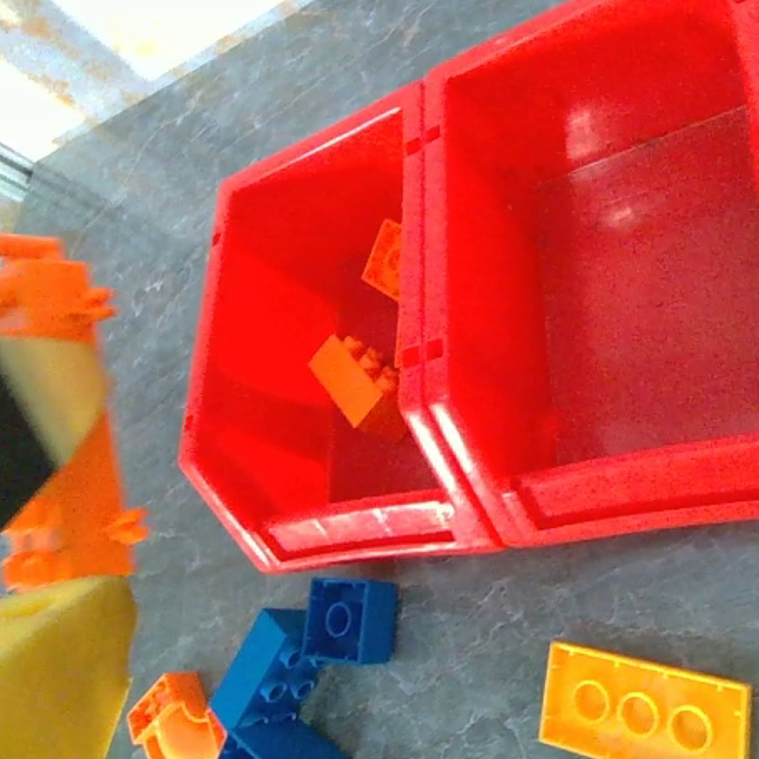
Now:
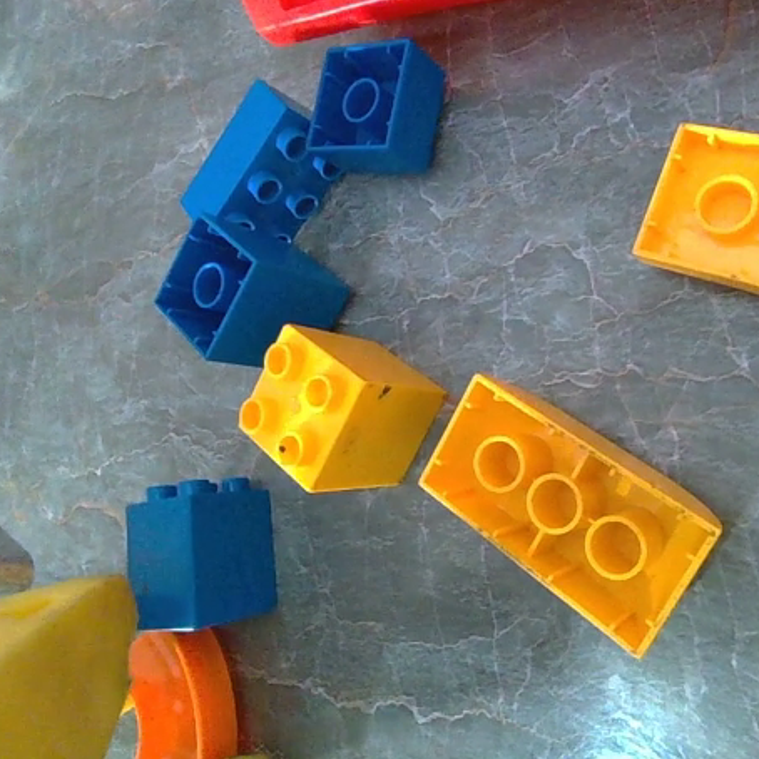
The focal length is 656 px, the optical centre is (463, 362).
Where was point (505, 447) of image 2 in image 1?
out of view
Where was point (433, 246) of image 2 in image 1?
[406, 717]
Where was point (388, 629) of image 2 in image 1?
out of view
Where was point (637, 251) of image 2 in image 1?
[542, 739]
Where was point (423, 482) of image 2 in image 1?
out of view
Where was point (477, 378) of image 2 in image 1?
out of view
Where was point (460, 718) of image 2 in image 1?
out of view
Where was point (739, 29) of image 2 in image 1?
[578, 557]
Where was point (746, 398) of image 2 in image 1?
out of view
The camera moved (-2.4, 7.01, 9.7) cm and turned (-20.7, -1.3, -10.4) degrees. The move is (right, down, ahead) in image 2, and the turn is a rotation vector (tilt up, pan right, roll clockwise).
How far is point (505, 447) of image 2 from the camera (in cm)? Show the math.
Same point in image 1: out of view, so can't triangulate
Depth by eye ≈ 15.6 cm
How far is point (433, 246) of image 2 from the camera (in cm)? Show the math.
Same point in image 1: (406, 717)
Lens distortion: small
With the camera's turn undone = (406, 717) rotated by (20.7, 1.3, 10.4) degrees = (391, 439)
Parallax in y = 439 - 246 = 193 px
Pixels from centre = 439 - 362 = 77 px
Depth = (focal length × move down - pixels from centre × move ahead) / parallax = (656 × 7.01 - 77 × 9.7) / 193 = (4598.56 - 746.9) / 193 = 3851.66 / 193 = 20.0 cm
